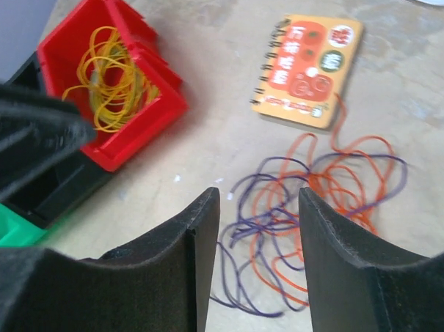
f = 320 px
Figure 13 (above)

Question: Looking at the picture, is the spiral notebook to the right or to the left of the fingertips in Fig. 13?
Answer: Right

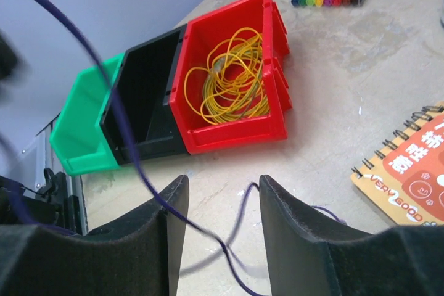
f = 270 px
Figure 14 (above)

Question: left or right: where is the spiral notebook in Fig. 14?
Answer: Right

